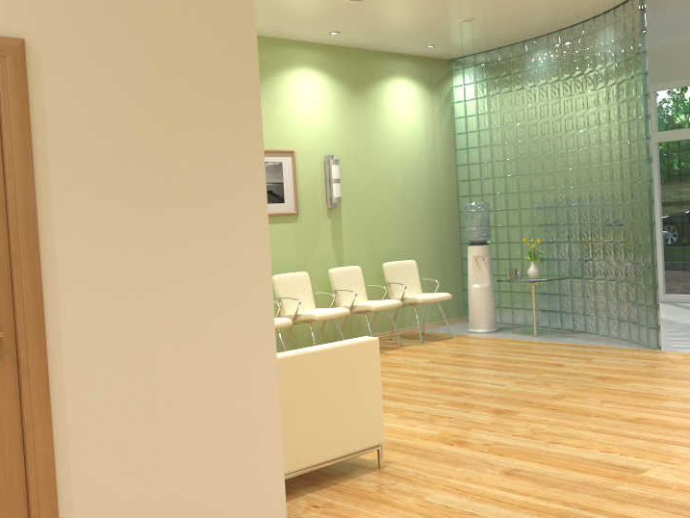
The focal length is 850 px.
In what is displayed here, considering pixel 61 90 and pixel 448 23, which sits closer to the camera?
pixel 61 90

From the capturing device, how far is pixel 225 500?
360cm

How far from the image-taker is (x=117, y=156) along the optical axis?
327cm

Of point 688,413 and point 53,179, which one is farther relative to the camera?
point 688,413

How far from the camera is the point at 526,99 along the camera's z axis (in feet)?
32.5

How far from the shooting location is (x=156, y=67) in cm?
339

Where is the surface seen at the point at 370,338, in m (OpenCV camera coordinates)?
(0.15, 0.44, 4.78)

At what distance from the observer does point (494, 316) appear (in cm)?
987

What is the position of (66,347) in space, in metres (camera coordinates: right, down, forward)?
(-1.01, 0.32, 3.14)

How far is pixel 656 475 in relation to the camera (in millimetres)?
4411

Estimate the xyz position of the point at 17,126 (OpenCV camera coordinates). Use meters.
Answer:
(-1.14, -0.46, 3.00)

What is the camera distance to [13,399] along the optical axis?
9.90 ft

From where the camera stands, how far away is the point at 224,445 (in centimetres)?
360

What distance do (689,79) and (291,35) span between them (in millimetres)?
5656

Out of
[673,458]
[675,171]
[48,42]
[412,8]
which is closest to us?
[48,42]

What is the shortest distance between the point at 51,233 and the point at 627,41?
669 cm

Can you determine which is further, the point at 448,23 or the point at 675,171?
the point at 675,171

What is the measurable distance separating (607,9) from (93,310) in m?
6.90

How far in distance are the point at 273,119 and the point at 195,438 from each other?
5.85 m

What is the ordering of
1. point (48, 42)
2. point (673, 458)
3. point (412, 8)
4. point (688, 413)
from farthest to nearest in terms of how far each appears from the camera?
point (412, 8) > point (688, 413) > point (673, 458) > point (48, 42)

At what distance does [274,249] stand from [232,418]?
5367 mm

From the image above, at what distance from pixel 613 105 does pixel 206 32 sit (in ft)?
19.9

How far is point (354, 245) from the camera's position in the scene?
970cm
